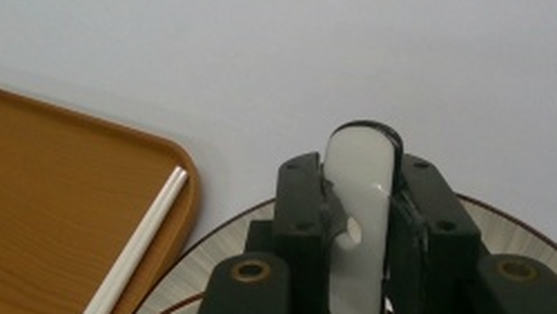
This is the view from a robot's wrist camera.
Which of point column 128, row 141 or point column 368, row 194 is the shorter distance from the camera? point column 368, row 194
From where the camera sits, does point column 16, row 34 lie nearer than point column 16, row 205? Yes or no? no
Tell me which of point column 544, row 259 and point column 157, row 159 is more distant from the lens. point column 157, row 159
In this picture, how far from the camera is point column 310, row 205? ~3 in
